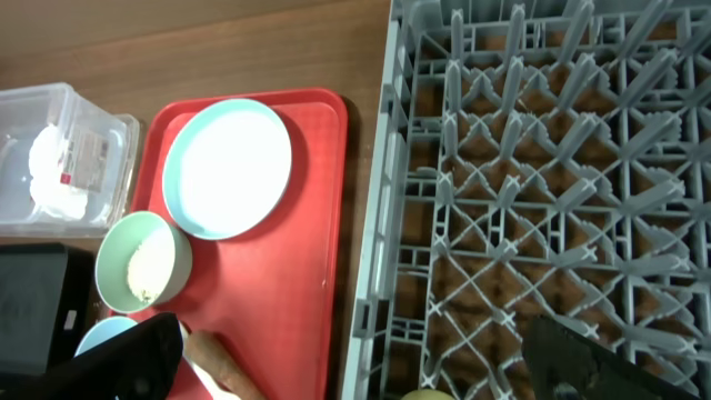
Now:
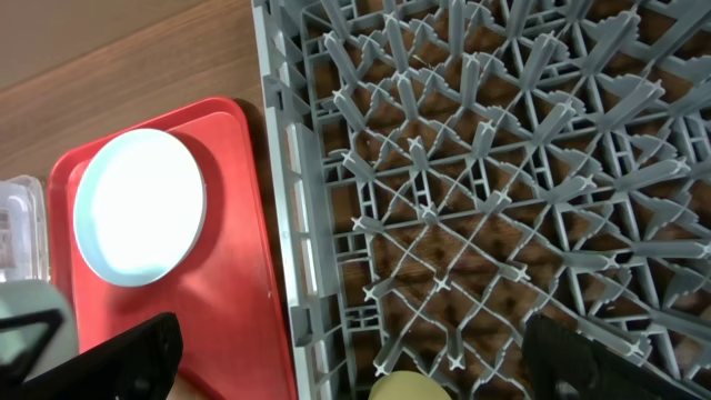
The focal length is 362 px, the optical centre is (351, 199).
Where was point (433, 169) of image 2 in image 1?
[513, 210]
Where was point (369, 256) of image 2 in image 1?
[429, 274]
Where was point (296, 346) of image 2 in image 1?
[353, 336]
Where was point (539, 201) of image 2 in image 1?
[612, 269]
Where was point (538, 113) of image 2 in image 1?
[631, 185]
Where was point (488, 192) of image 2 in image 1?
[562, 246]
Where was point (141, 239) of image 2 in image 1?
[216, 199]
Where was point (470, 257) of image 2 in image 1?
[526, 303]
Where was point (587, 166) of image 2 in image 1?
[675, 247]
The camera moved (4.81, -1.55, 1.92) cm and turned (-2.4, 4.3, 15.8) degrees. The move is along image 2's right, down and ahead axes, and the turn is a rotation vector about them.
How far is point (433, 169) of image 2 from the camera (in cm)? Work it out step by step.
Same point in image 1: (513, 210)
Lens distortion: small
With the camera's turn undone = (513, 210) rotated by (2.4, -4.3, -15.8) degrees = (477, 155)
Parallax in x = 477 - 433 = 44 px
Pixels from centre = 477 - 351 = 126 px
Depth = (focal length * move right - pixels from centre * move ahead) / parallax = (362 * 4.81 - 126 * 1.92) / 44 = (1741.22 - 241.92) / 44 = 1499.3 / 44 = 34.1 cm
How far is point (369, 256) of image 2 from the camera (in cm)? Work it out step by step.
Same point in image 1: (429, 274)
Lens distortion: small
With the camera's turn undone = (429, 274) rotated by (2.4, -4.3, -15.8) degrees = (416, 238)
Parallax in x = 416 - 369 = 47 px
Pixels from centre = 416 - 351 = 65 px
Depth = (focal length * move right - pixels from centre * move ahead) / parallax = (362 * 4.81 - 65 * 1.92) / 47 = (1741.22 - 124.8) / 47 = 1616.42 / 47 = 34.4 cm
